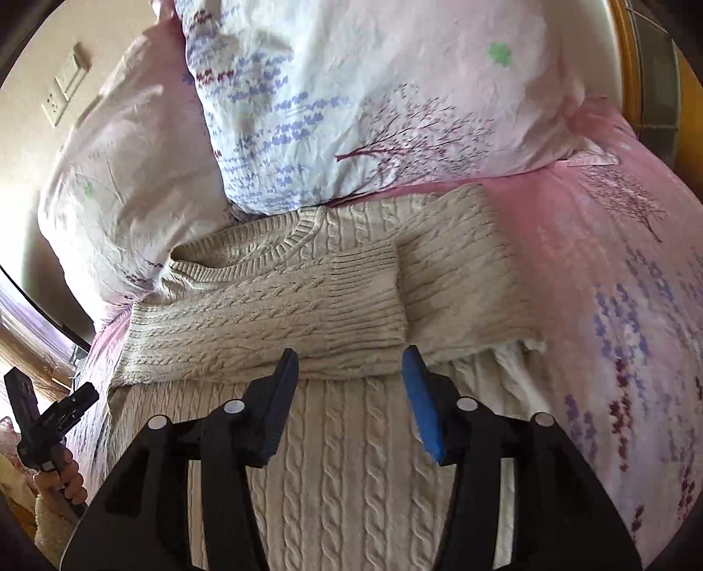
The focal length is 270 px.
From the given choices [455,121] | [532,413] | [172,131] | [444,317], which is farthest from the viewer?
[172,131]

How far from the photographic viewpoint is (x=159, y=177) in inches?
9.54

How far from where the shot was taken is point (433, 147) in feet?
0.649

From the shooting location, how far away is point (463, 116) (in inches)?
6.74

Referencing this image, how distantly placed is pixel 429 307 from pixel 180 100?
1.072ft

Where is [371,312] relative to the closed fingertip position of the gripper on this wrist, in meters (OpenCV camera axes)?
(0.012, -0.020, 0.044)

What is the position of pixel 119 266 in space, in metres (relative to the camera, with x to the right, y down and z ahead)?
(-0.344, -0.028, 0.294)

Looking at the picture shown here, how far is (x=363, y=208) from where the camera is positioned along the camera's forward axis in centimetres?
25.5

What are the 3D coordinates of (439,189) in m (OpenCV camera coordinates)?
(0.083, -0.091, 0.233)

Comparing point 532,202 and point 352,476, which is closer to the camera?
point 352,476

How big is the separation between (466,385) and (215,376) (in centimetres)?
19.6

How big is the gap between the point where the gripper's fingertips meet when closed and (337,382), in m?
0.045

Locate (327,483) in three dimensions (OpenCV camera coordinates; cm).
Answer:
(-1.3, 11.4, 12.5)

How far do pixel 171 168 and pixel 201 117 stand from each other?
0.069 m

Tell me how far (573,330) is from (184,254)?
39.9 centimetres

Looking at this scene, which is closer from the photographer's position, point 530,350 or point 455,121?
point 530,350

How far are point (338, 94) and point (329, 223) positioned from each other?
0.128 m

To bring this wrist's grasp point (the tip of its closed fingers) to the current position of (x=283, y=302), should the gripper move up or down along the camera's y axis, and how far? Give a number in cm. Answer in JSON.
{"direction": "up", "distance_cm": 2.3}

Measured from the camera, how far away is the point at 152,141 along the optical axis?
0.213 m

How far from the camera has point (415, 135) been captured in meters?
0.194

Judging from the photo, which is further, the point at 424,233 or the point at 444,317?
the point at 424,233

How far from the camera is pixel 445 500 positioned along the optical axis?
0.331 feet

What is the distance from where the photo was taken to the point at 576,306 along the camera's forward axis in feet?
0.429

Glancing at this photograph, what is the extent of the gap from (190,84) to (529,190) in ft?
1.225

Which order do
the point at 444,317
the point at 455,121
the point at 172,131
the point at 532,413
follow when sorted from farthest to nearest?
1. the point at 172,131
2. the point at 455,121
3. the point at 444,317
4. the point at 532,413

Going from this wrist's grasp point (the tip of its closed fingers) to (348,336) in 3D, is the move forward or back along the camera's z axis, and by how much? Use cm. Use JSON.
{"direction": "forward", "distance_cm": 4.0}

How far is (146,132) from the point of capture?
0.204m
